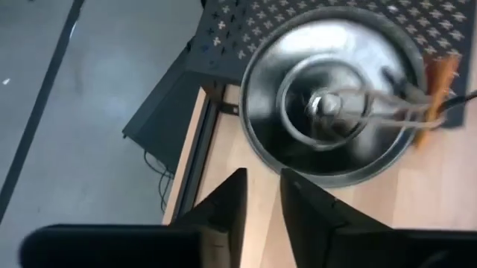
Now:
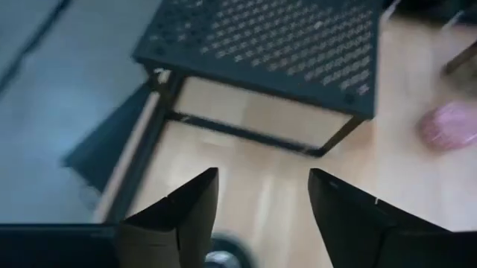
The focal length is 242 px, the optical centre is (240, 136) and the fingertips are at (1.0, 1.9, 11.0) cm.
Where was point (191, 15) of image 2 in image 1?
[224, 11]
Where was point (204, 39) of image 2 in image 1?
[240, 41]
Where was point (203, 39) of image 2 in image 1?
[239, 41]
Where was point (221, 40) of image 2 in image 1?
[257, 40]
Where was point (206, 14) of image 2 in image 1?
[239, 8]
